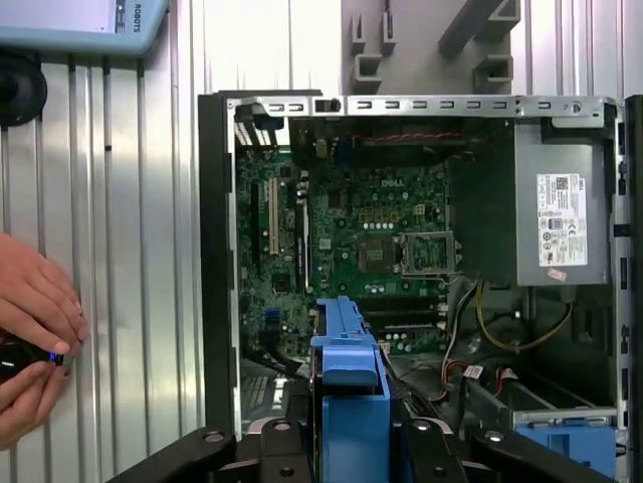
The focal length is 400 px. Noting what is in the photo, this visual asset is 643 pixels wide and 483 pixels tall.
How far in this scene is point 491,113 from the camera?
318mm

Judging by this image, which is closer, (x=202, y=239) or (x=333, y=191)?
(x=202, y=239)

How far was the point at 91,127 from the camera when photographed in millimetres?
473

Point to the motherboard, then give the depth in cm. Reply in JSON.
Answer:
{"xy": [373, 236], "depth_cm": 46.9}

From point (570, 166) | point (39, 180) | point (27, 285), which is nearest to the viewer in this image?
point (570, 166)

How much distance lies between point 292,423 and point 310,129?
0.329 meters

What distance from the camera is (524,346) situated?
427mm

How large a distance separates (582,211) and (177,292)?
0.429 meters

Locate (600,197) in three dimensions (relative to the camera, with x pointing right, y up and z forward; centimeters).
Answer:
(23.9, 4.2, 33.5)

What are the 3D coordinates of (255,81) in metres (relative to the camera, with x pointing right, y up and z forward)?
(-0.077, 0.201, 0.480)

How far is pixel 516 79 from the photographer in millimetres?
493

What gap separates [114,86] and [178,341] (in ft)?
1.037

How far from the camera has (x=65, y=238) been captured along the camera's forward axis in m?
0.471

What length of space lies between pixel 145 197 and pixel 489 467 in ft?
1.521

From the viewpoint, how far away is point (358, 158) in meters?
0.391

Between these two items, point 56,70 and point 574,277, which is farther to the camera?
point 56,70

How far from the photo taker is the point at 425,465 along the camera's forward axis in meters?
0.093

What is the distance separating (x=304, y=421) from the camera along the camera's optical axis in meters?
0.123
